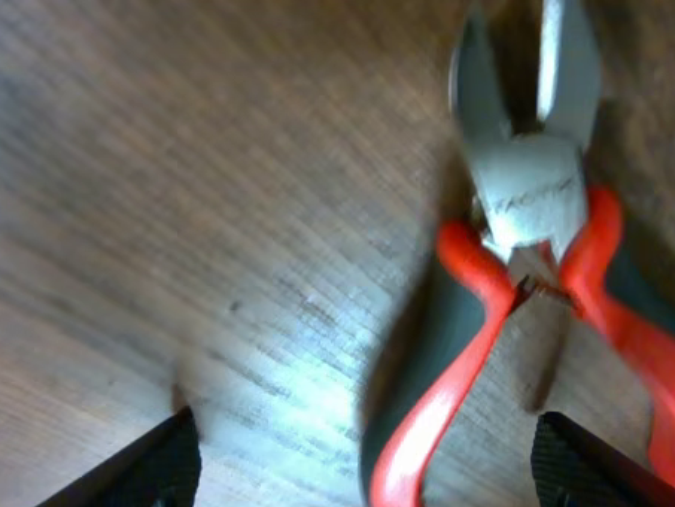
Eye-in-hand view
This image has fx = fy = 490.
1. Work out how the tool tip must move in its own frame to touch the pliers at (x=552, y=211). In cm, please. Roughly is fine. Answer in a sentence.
Using the gripper's own axes, the move from the fingertips to the pliers at (x=552, y=211) is 3 centimetres right, 5 centimetres up and 1 centimetre back.
